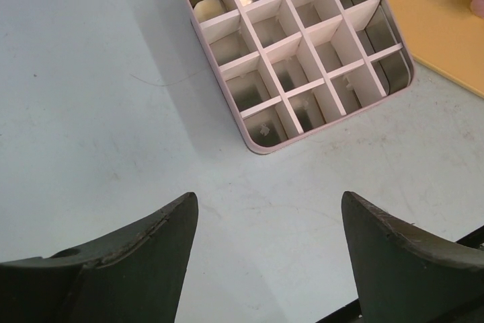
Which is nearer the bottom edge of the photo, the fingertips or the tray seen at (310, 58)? the fingertips
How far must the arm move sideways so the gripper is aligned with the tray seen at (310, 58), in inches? right: 1.5
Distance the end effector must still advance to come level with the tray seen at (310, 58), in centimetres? 17.8
